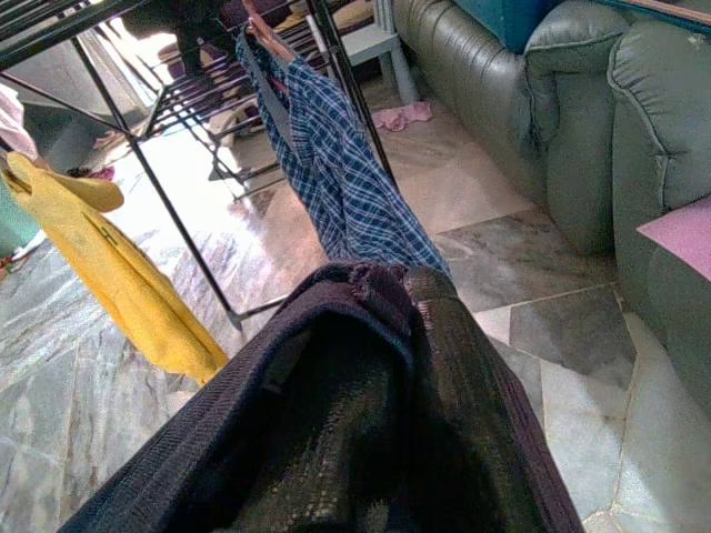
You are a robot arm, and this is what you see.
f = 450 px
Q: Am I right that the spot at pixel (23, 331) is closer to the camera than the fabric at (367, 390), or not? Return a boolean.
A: False
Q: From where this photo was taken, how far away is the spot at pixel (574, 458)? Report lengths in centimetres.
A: 78.1 cm
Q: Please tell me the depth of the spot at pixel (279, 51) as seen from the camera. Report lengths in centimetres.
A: 54.4 cm
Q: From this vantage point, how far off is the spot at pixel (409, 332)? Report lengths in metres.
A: 0.068 m
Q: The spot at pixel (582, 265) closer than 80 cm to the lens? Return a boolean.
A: False
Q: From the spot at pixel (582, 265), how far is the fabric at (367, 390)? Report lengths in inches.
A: 43.1 in
